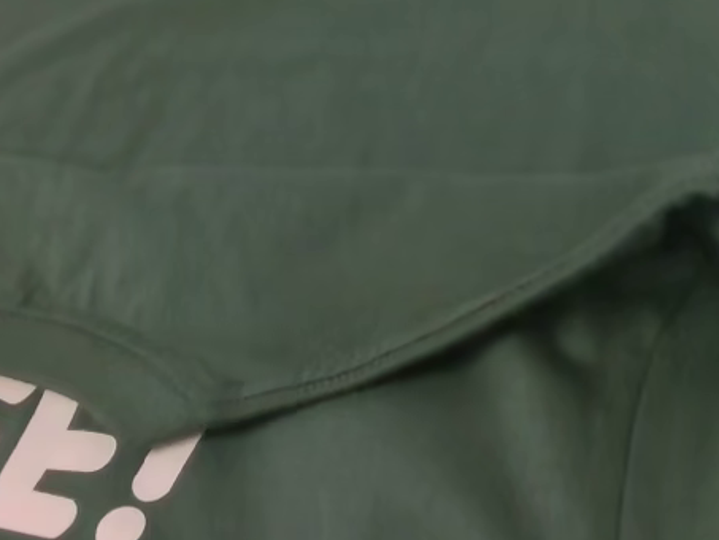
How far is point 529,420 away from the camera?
24.2 cm

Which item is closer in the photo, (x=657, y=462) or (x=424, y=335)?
(x=657, y=462)

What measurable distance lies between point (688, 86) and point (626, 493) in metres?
0.143

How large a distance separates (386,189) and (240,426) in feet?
0.302

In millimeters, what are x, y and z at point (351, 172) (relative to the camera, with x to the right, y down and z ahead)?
(-3, -33, 323)

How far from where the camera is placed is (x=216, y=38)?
39.3 centimetres

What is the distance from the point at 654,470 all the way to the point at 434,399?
0.061m

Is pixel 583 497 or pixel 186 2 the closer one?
pixel 583 497

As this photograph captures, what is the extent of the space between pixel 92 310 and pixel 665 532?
19.1 cm

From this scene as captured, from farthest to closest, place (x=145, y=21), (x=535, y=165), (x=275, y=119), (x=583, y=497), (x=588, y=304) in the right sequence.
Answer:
(x=145, y=21)
(x=275, y=119)
(x=535, y=165)
(x=588, y=304)
(x=583, y=497)

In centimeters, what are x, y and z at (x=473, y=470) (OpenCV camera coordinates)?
(2.9, 5.1, 24.0)

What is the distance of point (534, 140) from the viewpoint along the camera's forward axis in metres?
0.308

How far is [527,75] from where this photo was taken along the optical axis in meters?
0.329

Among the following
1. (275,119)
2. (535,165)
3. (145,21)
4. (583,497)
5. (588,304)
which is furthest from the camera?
(145,21)

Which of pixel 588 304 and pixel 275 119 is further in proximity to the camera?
pixel 275 119

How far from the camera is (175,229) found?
0.329m

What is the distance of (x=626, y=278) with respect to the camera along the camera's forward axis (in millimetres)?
263

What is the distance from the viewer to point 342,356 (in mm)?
275

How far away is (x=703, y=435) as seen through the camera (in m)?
0.229

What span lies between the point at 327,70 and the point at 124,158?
81 mm

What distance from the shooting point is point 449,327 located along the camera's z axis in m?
0.269

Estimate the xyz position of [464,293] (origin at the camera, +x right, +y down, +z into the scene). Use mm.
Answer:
(30, 7, 277)

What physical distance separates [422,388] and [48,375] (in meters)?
0.121
